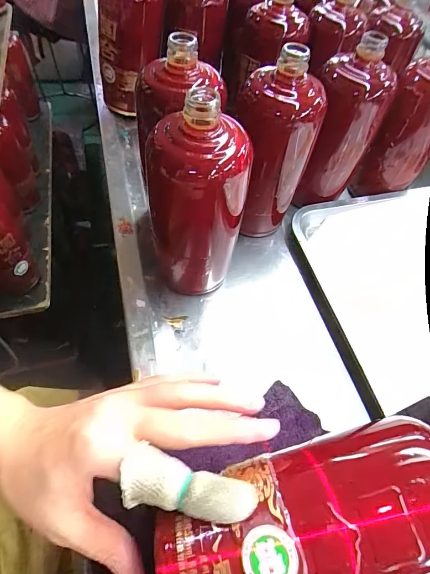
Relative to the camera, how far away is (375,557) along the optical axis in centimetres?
15.9

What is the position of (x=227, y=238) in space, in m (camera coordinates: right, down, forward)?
(0.012, -0.046, 0.337)

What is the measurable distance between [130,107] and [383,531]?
0.578m

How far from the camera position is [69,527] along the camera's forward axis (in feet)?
0.649

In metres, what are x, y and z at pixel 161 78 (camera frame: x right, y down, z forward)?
(-0.046, -0.178, 0.305)

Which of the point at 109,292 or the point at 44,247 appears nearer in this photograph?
the point at 44,247

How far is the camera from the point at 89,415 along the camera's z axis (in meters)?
0.211

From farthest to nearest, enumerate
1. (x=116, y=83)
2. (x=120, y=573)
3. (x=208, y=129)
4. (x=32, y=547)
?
(x=116, y=83) > (x=32, y=547) > (x=208, y=129) > (x=120, y=573)

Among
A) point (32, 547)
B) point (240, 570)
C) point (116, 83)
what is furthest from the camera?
point (116, 83)

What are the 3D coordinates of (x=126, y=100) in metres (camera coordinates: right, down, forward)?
(-0.132, -0.280, 0.533)

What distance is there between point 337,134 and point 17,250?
0.454m

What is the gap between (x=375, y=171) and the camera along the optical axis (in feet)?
1.518

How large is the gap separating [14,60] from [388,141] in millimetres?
758

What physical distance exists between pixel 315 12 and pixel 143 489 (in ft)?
1.918

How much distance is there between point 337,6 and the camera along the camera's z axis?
0.468 meters

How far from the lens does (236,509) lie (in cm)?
17.1

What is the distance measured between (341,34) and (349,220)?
0.249 metres

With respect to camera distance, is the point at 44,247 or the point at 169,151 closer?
the point at 169,151

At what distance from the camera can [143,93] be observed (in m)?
0.317

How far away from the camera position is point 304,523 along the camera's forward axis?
0.170 m

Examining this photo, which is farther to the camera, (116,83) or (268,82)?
(116,83)

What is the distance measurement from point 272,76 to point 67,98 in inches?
76.46

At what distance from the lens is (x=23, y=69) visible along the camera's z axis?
75.8cm
